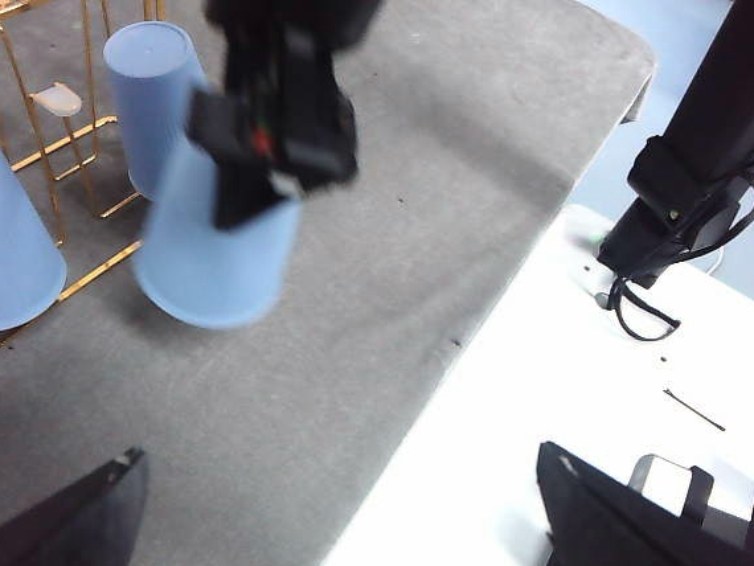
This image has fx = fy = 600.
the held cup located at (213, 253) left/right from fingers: 6.9 cm left
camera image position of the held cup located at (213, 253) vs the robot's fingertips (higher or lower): higher
